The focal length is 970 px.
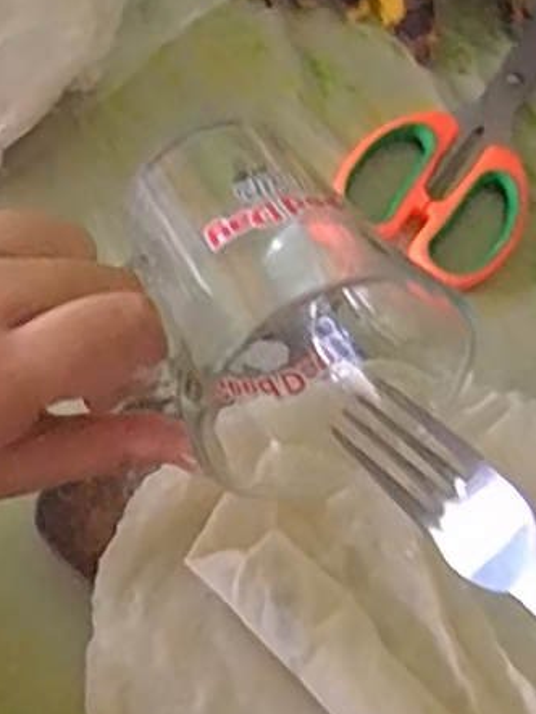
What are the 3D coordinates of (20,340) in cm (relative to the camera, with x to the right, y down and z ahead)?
(-6.0, -0.4, 22.8)

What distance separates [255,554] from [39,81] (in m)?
0.20

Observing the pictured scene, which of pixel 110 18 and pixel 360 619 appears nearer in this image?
pixel 360 619

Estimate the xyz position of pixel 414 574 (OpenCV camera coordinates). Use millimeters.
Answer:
(50, 75, 339)

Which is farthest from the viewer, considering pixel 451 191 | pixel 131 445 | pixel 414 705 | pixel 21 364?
pixel 451 191

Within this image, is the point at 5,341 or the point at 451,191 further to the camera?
the point at 451,191

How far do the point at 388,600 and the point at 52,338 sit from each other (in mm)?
171

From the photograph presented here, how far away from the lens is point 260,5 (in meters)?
0.45

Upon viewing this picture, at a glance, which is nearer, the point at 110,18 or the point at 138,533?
the point at 138,533

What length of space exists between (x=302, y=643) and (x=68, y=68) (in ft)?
0.79

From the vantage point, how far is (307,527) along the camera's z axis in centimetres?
34.9

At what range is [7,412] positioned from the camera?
0.23 meters

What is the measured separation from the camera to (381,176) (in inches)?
16.49

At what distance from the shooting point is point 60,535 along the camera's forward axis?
13.16 inches

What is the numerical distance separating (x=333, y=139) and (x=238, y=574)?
198 millimetres

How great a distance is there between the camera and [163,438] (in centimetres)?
25.7

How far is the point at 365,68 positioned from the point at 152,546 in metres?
0.24

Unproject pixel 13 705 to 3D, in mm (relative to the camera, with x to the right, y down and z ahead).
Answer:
(-88, 121, 326)

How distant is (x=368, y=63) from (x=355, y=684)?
27.2 centimetres

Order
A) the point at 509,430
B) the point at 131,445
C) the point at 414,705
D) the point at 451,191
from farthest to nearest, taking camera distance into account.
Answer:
the point at 451,191
the point at 509,430
the point at 414,705
the point at 131,445

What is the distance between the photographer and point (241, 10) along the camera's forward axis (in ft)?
1.47

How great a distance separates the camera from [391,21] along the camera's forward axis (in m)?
0.45

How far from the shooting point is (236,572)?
0.32 metres
